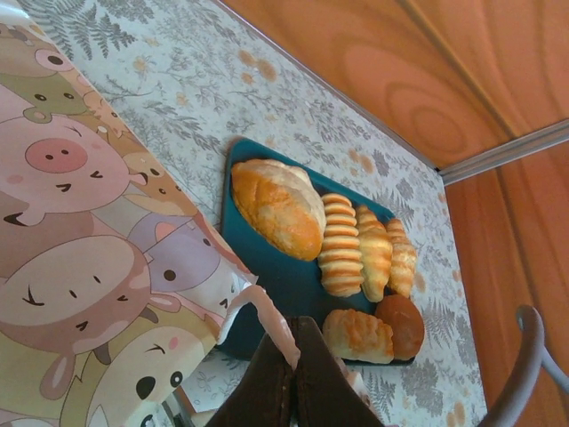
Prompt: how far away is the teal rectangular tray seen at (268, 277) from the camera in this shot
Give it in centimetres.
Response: Roughly 41 centimetres from the viewpoint.

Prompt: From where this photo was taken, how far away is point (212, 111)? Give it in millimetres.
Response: The camera is 446 millimetres from point (212, 111).

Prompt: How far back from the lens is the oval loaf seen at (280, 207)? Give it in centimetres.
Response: The oval loaf seen at (280, 207) sits about 39 centimetres away.

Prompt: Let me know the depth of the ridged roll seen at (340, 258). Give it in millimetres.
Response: The camera is 465 millimetres from the ridged roll seen at (340, 258).

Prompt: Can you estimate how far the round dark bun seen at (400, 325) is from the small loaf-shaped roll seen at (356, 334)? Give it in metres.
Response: Looks like 0.11 metres.

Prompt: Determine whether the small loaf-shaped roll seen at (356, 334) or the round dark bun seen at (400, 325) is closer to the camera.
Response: The small loaf-shaped roll is the nearer one.

